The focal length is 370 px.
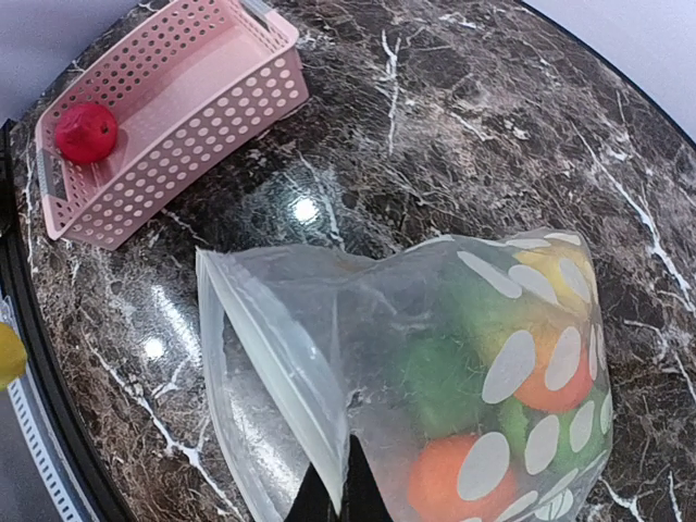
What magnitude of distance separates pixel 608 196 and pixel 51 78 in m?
0.88

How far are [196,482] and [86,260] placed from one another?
0.27 metres

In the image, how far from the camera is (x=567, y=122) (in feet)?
0.98

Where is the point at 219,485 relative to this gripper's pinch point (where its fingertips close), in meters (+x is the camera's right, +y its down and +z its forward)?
(-0.104, 0.144, 0.181)

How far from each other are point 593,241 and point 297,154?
0.28 m

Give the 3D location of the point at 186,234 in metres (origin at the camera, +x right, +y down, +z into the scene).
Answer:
(-0.147, -0.027, 0.342)

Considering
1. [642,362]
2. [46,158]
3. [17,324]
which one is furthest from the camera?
[17,324]

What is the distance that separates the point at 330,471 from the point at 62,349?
41.7 cm

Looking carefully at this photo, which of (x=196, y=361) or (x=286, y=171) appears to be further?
(x=286, y=171)

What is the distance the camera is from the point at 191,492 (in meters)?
0.28

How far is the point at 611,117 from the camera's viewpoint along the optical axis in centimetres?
29.1

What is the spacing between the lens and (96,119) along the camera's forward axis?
0.35 metres

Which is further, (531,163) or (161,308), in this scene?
(161,308)

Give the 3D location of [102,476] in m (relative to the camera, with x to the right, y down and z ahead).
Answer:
(-0.249, 0.227, 0.294)

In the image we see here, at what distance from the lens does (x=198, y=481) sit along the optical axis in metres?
0.28

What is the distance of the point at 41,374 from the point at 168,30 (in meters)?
0.45

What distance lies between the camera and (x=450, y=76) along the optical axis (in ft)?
1.09

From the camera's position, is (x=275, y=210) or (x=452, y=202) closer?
(x=452, y=202)

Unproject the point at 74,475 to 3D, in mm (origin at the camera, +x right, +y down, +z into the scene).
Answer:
(-297, 241, 299)

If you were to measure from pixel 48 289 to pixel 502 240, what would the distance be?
50.3 cm

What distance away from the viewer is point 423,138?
0.32 m

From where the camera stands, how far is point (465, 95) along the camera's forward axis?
0.33 metres

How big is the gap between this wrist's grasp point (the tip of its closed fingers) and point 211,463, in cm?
25.2

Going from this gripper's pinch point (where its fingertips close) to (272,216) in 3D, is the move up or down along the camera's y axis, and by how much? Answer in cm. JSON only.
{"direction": "up", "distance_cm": 9.2}

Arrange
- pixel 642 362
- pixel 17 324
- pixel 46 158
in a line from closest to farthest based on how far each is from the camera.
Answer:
pixel 642 362 < pixel 46 158 < pixel 17 324

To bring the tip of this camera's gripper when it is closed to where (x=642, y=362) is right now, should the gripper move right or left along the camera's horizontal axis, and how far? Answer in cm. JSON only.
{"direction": "right", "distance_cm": 25.8}

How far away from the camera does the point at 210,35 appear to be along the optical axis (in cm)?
39.9
